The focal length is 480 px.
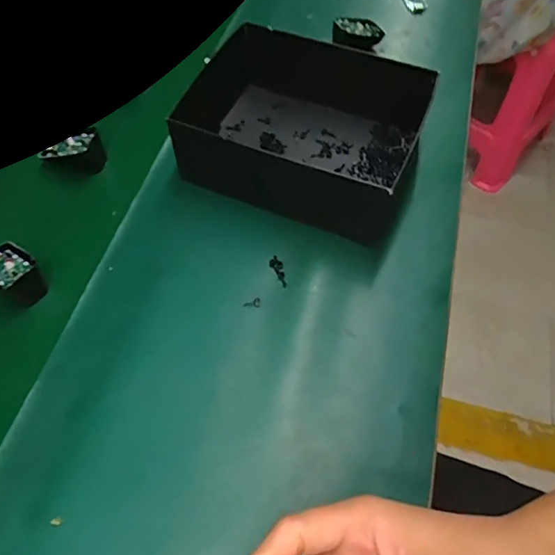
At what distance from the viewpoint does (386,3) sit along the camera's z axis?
2.514 feet

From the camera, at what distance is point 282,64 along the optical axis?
584 millimetres

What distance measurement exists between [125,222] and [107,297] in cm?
8.7

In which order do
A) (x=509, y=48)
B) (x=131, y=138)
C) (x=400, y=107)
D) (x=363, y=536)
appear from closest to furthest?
(x=363, y=536) → (x=400, y=107) → (x=131, y=138) → (x=509, y=48)

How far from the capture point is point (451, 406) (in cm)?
116.4

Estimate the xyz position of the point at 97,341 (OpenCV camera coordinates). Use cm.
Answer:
(-16.5, 5.8, 44.1)

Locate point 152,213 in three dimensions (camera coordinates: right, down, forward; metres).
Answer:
(-0.134, -0.069, 0.514)

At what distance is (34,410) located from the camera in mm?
399

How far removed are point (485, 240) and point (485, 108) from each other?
0.414 metres

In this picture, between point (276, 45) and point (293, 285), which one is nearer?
point (293, 285)

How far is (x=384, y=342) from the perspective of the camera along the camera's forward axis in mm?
453

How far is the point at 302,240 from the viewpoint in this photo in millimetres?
508

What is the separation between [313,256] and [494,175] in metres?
1.247

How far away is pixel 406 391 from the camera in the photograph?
0.427m

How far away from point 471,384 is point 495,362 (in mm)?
86

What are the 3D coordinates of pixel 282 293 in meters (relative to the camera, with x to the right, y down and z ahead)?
(0.004, 0.016, 0.469)

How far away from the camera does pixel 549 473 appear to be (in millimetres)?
1040

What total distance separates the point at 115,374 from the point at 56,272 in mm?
161

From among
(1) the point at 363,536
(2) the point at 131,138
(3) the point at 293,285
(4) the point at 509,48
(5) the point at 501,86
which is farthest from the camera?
(5) the point at 501,86

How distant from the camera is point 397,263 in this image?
0.493m

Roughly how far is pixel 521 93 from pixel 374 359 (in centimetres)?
130.0

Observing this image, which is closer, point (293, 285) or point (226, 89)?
point (293, 285)

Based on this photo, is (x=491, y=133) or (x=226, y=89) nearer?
(x=226, y=89)
